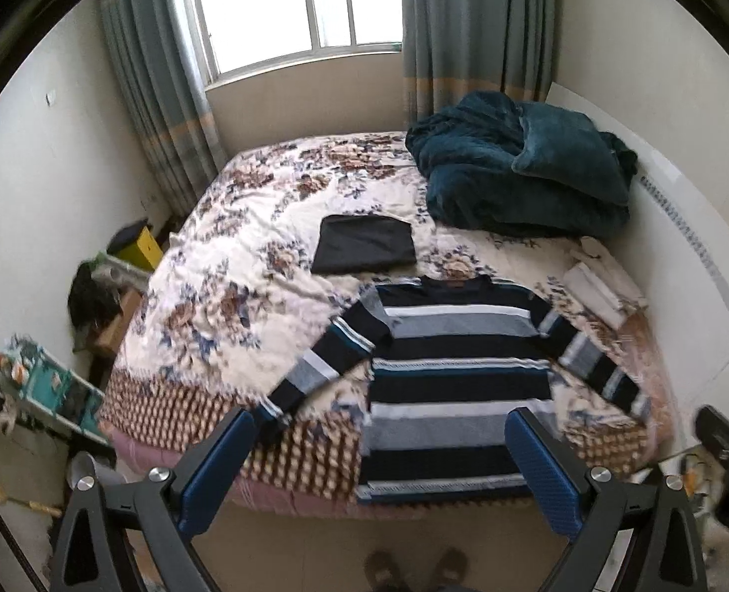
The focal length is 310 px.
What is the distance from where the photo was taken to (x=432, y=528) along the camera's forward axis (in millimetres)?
747

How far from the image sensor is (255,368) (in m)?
0.46

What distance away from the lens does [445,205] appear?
0.55 m

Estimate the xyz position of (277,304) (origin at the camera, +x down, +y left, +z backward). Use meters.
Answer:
(0.014, 0.155, -0.525)

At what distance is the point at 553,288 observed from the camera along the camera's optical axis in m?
0.51

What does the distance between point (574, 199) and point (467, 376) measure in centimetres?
40.7

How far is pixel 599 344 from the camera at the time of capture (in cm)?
43.3

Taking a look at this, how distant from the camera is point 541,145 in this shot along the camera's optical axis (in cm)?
43.8

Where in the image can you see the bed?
(217, 281)

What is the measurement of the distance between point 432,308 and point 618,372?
37.3 cm

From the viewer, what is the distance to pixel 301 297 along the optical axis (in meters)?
0.53

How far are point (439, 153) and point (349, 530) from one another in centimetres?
108.6

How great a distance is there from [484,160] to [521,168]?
0.07 meters

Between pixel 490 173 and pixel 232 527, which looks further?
pixel 232 527

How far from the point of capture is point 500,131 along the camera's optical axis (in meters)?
0.49

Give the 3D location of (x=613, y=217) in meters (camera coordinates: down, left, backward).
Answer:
(-0.169, -0.489, -0.437)

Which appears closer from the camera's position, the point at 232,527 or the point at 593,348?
the point at 593,348

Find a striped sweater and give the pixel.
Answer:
[455,375]

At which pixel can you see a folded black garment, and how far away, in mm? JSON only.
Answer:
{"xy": [363, 244], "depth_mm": 575}
